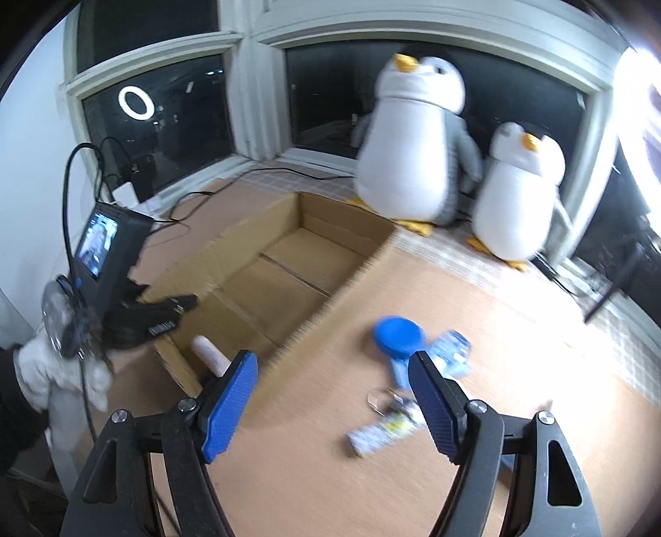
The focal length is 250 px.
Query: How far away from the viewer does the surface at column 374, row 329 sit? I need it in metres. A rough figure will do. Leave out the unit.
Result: 0.24
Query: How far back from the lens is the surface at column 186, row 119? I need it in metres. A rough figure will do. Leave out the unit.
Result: 0.43
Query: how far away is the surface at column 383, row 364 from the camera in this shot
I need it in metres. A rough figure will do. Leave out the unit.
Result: 0.23
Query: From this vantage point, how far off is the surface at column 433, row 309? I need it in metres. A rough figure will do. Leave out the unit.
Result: 0.27
